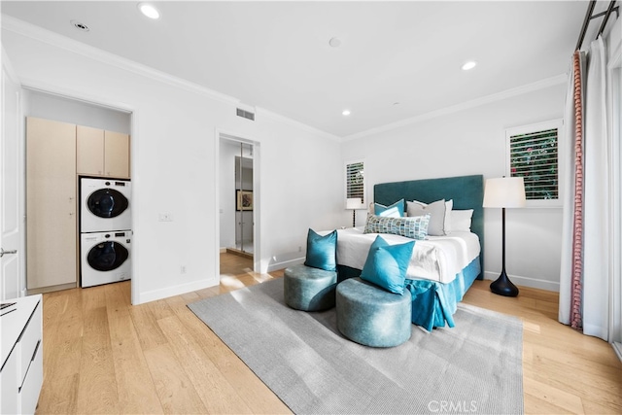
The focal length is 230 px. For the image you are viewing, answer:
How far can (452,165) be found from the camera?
3760mm

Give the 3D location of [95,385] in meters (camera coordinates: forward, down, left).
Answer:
(1.47, 1.14, 1.38)

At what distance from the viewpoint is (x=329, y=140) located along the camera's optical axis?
5.15 meters

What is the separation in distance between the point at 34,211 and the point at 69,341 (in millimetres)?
2069

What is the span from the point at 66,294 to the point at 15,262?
1.54 meters

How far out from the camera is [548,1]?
180 cm

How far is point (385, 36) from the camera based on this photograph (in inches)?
85.2

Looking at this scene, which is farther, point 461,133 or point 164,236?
point 461,133

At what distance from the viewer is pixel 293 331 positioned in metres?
2.06

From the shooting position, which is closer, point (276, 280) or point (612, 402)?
point (612, 402)

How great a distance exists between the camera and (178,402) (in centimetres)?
136

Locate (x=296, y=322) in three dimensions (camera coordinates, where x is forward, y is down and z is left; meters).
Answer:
(2.23, 1.11, 0.14)

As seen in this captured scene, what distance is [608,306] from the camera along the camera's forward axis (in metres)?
1.86

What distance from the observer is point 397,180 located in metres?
4.41

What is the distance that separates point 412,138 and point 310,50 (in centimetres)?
264

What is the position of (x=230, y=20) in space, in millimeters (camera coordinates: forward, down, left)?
(2000, -1617, 695)

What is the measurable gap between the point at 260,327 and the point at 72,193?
325 cm

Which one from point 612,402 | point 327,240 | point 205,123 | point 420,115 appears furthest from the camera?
point 420,115

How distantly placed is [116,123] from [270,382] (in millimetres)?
4409

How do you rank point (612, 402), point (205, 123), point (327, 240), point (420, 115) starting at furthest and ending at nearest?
point (420, 115) > point (205, 123) > point (327, 240) > point (612, 402)

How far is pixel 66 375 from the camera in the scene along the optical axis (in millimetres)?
1545

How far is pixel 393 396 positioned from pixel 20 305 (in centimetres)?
216

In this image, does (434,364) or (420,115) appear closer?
(434,364)
